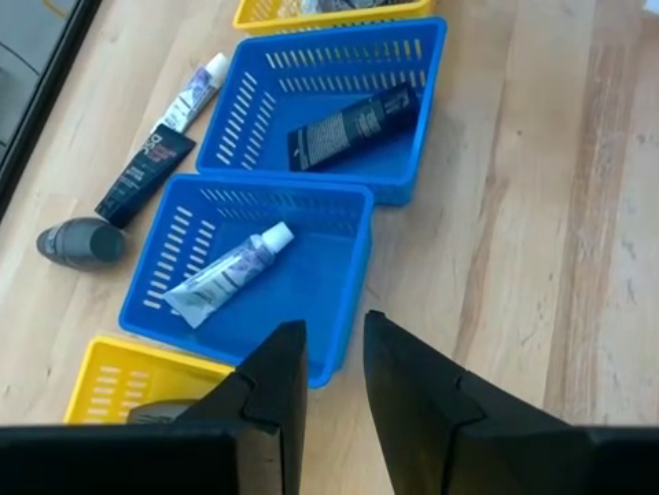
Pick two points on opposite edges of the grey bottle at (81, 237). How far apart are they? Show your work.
Real span ≈ 4.2 cm
Edge pixels: (81, 217), (81, 268)
Span in the image = 268 − 217 = 51 px
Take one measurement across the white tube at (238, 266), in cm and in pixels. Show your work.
Real span ≈ 9.7 cm
Edge pixels: (179, 311), (288, 229)
Span in the image = √((288 − 179)² + (311 − 229)²) = 136 px
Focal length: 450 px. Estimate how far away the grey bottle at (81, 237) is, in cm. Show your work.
Depth = focal length × real span ÷ span in the image = 450 × 4.2 ÷ 51 = 37.1 cm
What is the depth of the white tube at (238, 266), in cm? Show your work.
Depth = focal length × real span ÷ span in the image = 450 × 9.7 ÷ 136 = 32.1 cm
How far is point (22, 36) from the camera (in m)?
2.586
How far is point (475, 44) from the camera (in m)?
0.315
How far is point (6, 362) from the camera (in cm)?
41.1
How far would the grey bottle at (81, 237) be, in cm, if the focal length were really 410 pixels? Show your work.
Depth = focal length × real span ÷ span in the image = 410 × 4.2 ÷ 51 = 33.8 cm
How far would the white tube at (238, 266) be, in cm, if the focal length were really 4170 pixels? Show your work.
Depth = focal length × real span ÷ span in the image = 4170 × 9.7 ÷ 136 = 297.4 cm
